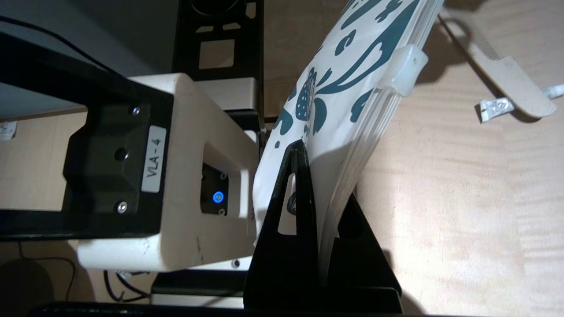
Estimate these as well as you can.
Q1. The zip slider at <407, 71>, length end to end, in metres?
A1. Probably 0.012 m.

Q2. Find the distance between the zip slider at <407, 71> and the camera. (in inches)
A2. Roughly 2.7 in from the viewpoint.

